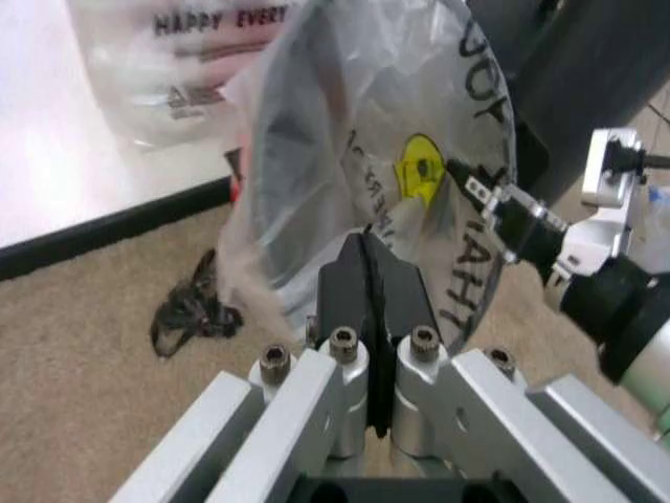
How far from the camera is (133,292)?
531 millimetres

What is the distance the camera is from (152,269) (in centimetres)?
55.5

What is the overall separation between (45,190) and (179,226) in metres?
0.193

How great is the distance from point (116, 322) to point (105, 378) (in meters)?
0.065

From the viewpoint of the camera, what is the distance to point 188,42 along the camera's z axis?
374 mm

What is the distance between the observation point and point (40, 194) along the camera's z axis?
0.435 meters

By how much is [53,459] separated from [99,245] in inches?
9.29

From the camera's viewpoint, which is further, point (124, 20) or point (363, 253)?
point (124, 20)

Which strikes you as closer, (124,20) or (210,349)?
(124,20)

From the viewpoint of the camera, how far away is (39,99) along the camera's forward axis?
1.205 feet

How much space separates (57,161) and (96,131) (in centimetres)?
5.7

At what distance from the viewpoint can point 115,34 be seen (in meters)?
0.338

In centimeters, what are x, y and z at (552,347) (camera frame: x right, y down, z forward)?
(45.7, 14.9, 71.0)

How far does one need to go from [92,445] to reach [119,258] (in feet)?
0.707

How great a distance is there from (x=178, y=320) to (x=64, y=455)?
0.183 meters

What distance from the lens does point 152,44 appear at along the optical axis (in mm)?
359

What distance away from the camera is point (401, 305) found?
0.104 meters

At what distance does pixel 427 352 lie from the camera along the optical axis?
3.40 inches

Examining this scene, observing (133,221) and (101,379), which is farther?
(133,221)

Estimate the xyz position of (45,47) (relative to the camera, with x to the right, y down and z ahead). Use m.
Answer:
(-0.294, -0.156, 0.342)

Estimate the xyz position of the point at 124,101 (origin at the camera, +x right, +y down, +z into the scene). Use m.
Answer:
(-0.235, -0.127, 0.377)

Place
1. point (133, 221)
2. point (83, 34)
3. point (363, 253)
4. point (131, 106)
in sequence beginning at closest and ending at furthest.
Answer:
point (363, 253) < point (83, 34) < point (131, 106) < point (133, 221)

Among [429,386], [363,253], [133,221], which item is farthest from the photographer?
[133,221]
